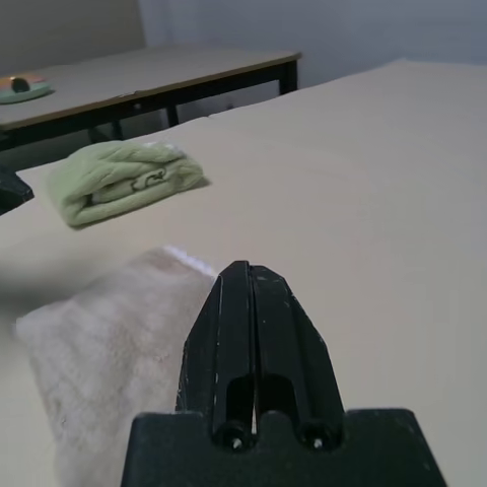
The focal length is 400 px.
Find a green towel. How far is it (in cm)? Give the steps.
Pixel: (106, 180)
Edge pixels: (51, 197), (182, 153)
Apparent span = sqrt((182 - 51)^2 + (197 - 153)^2) = 138 px
True span ≈ 16.4 cm
Depth = focal length * true span / apparent span = 400 * 16.4 / 138 = 47.5 cm
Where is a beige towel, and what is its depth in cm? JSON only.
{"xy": [103, 347], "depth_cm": 26.2}
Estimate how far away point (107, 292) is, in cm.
31.6
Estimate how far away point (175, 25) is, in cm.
224.1
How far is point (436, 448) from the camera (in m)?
0.189
